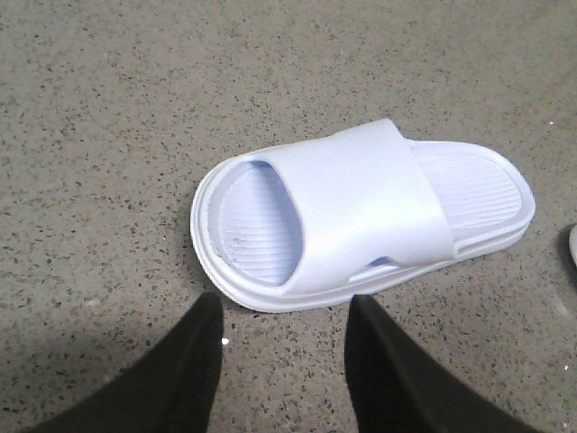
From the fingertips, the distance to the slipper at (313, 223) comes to 10 cm.
